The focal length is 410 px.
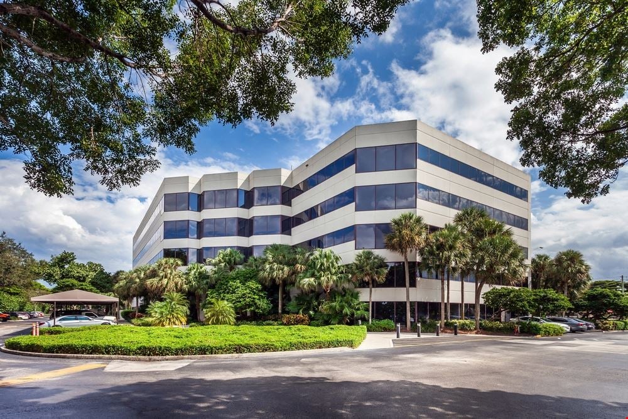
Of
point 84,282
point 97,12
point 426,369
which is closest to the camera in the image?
point 97,12

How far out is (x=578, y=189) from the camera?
32.9 feet

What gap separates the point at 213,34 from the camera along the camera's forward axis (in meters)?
9.86

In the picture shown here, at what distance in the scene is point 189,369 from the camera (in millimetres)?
13344

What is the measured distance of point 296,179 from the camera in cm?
4316

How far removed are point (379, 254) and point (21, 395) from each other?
25.9 metres

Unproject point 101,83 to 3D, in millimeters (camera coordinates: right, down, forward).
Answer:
(-5183, -3078, 10031)

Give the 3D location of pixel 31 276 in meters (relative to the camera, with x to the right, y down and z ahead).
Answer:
(-40.79, 9.69, 59.31)

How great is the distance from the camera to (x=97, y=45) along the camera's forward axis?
25.7ft

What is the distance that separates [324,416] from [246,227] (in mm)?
36780

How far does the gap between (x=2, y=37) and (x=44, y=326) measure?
92.8 ft

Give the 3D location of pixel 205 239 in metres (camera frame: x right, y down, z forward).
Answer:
(-11.55, 3.21, 43.88)

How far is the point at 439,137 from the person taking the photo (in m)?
35.0

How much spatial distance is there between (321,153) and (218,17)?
29.4 metres

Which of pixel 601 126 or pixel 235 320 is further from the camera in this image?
pixel 235 320

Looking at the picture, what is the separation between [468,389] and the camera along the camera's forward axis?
10.5 meters

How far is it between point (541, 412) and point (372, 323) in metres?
22.8

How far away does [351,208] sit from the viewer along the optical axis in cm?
3397

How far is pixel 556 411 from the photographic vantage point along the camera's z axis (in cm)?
852

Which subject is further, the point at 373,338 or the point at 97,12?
the point at 373,338

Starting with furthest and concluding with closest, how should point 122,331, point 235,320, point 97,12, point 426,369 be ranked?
point 235,320 → point 122,331 → point 426,369 → point 97,12

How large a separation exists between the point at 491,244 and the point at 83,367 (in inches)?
1096

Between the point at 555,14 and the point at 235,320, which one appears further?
the point at 235,320
